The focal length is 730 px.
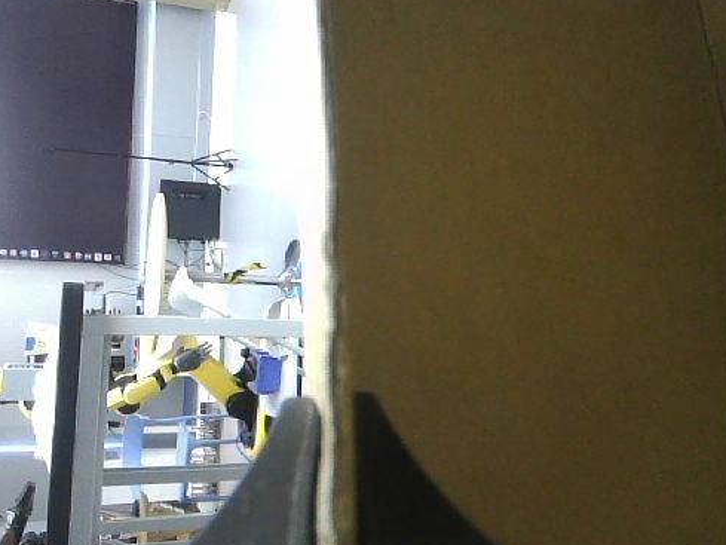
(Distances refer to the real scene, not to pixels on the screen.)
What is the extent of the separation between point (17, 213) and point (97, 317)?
4.36 m

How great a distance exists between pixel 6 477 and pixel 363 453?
20.752 ft

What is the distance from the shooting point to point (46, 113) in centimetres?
561.0

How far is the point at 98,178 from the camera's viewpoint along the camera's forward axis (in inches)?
226.80

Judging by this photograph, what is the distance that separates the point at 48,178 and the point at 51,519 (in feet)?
14.81

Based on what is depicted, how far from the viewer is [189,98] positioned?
19.855ft

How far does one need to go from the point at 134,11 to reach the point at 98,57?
0.49 meters

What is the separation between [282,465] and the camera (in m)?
0.09

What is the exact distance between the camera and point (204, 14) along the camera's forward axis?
6089 mm

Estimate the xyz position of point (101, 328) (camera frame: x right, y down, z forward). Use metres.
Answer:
(-0.630, 0.136, 1.748)

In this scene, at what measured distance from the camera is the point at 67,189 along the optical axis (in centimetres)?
568.1

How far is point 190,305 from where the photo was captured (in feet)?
8.32

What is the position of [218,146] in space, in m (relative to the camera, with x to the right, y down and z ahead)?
(-1.214, -1.067, 6.115)

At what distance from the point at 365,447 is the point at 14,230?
608.8cm

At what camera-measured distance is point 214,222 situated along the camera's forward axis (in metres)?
6.08

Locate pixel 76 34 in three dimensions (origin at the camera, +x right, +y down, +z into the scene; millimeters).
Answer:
(-2267, -1884, 5701)

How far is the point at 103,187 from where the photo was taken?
5776 mm

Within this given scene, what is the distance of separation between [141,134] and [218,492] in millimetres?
2888
